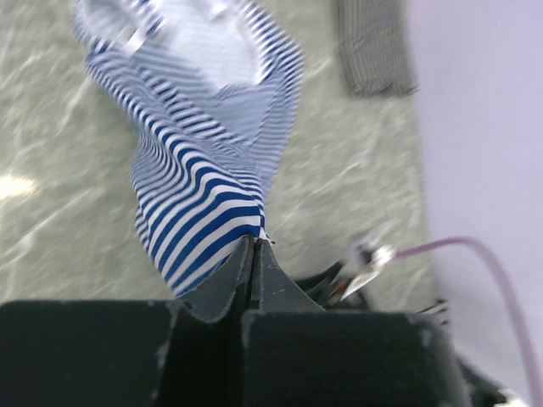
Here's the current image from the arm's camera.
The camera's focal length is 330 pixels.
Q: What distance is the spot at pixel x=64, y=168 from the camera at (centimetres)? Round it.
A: 37cm
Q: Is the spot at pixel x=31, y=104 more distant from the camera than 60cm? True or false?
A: false
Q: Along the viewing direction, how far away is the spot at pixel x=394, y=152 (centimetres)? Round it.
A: 68cm
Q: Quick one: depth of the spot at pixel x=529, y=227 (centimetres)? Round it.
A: 60cm
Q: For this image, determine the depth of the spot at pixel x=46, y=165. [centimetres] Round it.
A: 36cm
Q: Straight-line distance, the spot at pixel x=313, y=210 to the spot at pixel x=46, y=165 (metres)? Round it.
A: 0.38m
